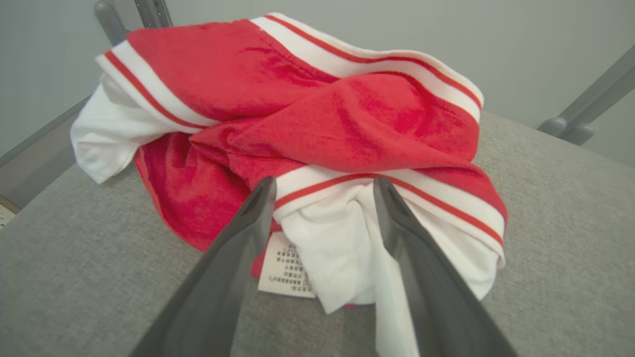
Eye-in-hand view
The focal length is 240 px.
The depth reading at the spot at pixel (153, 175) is 5.5 inches.
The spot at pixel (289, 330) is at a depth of 4.1 inches.
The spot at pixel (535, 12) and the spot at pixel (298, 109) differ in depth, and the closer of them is the spot at pixel (298, 109).
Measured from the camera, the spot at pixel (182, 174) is 5.3 inches away.
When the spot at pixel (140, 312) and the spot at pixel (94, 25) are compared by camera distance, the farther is the spot at pixel (94, 25).
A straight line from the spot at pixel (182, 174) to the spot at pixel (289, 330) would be 3.9 inches long.
